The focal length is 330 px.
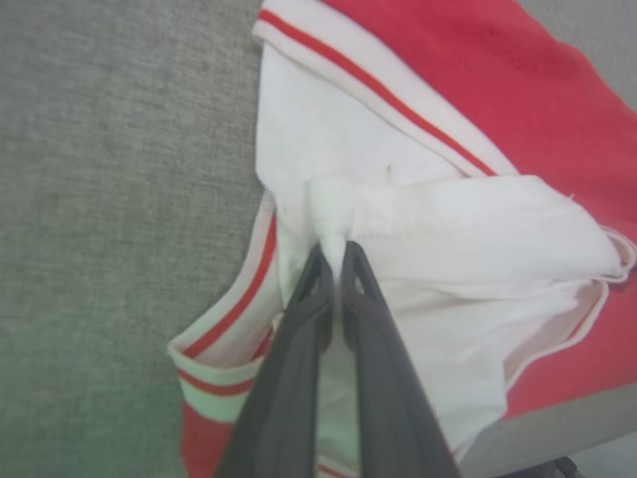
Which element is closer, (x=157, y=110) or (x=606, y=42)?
(x=157, y=110)

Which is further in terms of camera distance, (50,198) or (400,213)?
(400,213)

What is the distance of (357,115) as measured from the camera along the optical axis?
11.3 cm

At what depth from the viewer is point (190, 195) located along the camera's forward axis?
0.314ft

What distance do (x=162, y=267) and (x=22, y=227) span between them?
0.109 ft

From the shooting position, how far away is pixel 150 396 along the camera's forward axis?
0.093 meters

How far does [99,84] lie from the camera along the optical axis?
0.088 metres

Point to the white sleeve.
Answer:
[457,225]

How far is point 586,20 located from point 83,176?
0.800ft

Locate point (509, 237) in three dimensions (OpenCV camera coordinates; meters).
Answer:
(0.073, -0.001, 0.118)

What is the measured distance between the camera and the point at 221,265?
99 mm

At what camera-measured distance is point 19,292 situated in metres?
0.084

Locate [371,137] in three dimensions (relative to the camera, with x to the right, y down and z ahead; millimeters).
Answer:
(19, -36, 114)

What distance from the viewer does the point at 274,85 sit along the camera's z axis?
10.2cm

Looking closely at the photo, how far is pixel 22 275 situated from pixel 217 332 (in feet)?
0.160

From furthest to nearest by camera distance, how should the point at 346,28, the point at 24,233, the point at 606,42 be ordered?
the point at 606,42, the point at 346,28, the point at 24,233

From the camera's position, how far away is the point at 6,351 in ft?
0.271

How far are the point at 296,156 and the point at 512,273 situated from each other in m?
0.093
